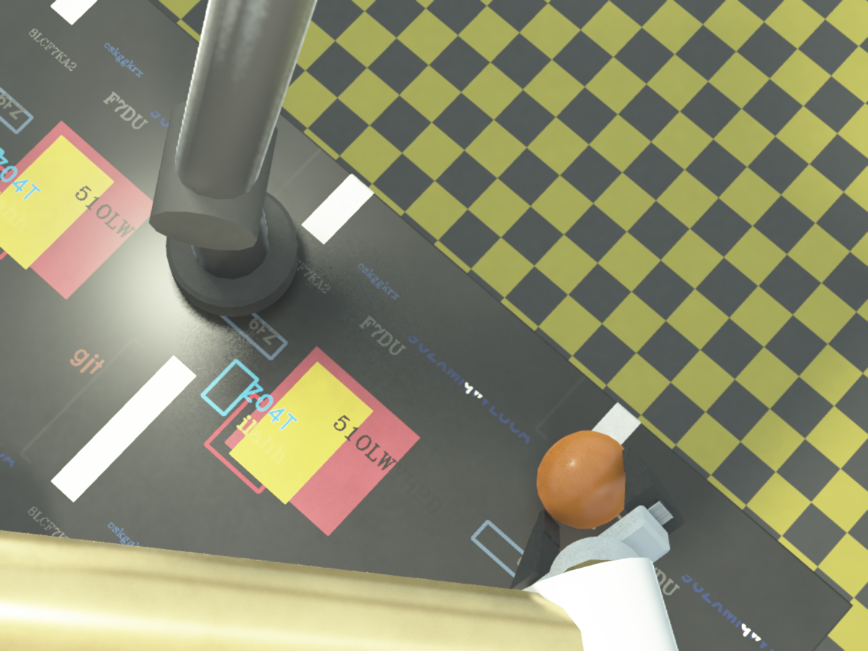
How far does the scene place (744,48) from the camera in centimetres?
283.4

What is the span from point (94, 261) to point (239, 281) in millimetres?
132

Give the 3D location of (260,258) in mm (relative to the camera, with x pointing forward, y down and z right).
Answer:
(1852, -54, -141)

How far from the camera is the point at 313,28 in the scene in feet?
9.318

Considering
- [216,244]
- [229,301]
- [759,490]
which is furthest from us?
[759,490]

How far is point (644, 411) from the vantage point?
106.31 inches

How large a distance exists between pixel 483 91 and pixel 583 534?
1.083m

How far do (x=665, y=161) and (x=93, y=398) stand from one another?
1.112 metres

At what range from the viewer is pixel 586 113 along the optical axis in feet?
9.214

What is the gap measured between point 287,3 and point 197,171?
32.8 cm

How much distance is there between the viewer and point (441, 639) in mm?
1427

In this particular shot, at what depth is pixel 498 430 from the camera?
1862mm

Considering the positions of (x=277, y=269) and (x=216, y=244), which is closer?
(x=216, y=244)

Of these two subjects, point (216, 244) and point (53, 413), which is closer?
point (216, 244)

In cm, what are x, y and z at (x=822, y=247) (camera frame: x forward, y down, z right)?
(275.9, -9.4, 47.1)

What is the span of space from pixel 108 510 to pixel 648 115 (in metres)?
1.174

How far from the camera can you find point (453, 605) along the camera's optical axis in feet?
4.723

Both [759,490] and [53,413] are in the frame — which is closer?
[53,413]

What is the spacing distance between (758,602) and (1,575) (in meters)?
0.709

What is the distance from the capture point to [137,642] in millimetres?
1369

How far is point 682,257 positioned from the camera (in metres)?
2.756

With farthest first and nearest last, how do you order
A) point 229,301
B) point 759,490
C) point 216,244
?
point 759,490
point 229,301
point 216,244

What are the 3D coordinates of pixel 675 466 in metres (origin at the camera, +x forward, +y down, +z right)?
(1.854, 0.115, 0.197)
